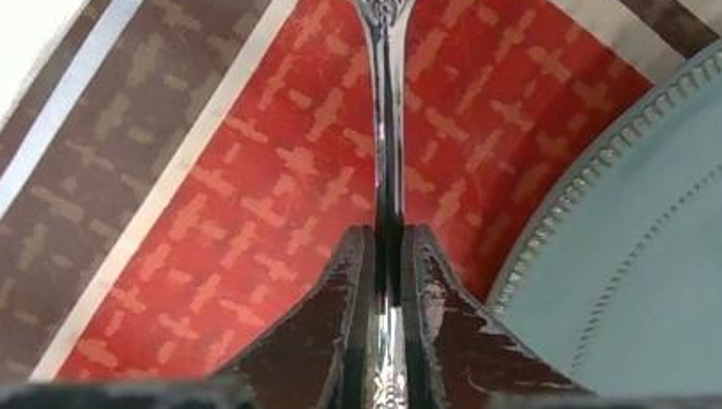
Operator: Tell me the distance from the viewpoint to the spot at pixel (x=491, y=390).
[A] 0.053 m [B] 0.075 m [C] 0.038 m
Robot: B
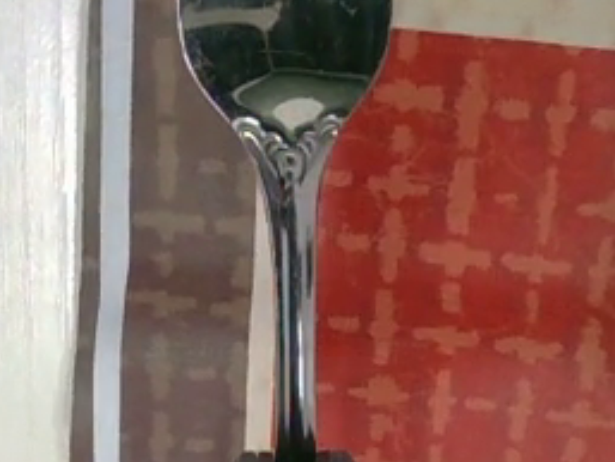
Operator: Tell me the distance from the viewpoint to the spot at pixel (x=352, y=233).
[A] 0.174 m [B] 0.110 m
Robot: A
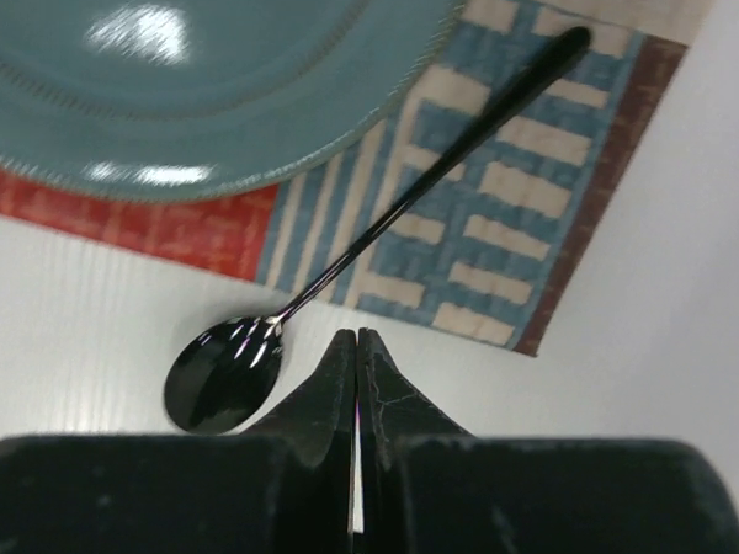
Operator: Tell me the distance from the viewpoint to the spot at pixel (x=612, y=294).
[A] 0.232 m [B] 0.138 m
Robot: A
